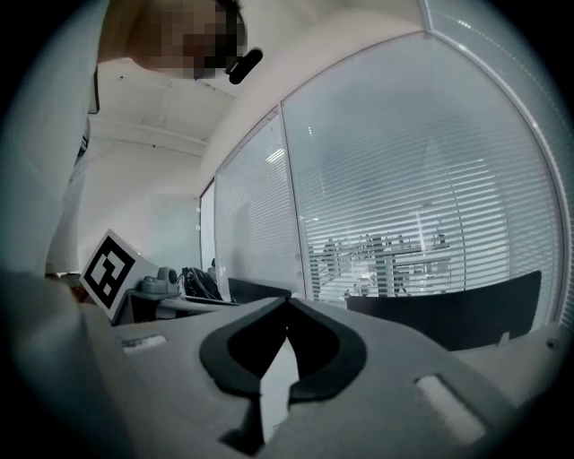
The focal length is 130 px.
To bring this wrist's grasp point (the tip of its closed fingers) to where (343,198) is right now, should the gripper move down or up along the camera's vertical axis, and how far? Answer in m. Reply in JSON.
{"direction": "up", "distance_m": 0.179}

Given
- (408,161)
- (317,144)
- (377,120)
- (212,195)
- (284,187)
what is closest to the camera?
(408,161)

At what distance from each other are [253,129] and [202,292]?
1.36 meters

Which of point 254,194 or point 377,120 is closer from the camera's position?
point 377,120

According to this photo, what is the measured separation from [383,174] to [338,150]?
0.765ft

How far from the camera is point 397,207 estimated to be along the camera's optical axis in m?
0.40

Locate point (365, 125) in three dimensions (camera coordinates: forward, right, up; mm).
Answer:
(455, 333, 450)

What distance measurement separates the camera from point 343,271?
530mm

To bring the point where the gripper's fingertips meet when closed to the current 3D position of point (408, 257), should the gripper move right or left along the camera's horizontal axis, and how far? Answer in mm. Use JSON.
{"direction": "right", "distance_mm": 414}

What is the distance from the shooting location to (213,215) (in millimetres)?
1640

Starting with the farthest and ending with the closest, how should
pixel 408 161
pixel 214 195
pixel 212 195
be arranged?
pixel 212 195
pixel 214 195
pixel 408 161

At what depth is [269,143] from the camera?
34.90 inches

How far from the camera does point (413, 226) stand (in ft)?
1.18

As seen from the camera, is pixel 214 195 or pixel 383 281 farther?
pixel 214 195

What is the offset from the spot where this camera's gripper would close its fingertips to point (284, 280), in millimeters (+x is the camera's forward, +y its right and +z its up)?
(632, -14, -239)

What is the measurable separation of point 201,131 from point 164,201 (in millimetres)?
1423

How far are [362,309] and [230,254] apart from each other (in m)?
1.11

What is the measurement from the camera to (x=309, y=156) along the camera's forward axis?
65.2 cm

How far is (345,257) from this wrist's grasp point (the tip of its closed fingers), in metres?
0.49

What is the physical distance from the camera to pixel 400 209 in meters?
0.39

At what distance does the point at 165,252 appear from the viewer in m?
1.64

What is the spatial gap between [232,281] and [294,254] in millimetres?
721

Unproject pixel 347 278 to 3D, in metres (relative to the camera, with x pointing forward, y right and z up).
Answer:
(0.515, 0.243, -0.206)

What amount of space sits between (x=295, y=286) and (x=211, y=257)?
152.8 cm

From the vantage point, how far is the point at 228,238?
4.001 feet

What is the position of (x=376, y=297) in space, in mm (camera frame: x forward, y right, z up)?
(410, 318, -249)

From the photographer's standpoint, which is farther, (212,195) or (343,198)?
(212,195)
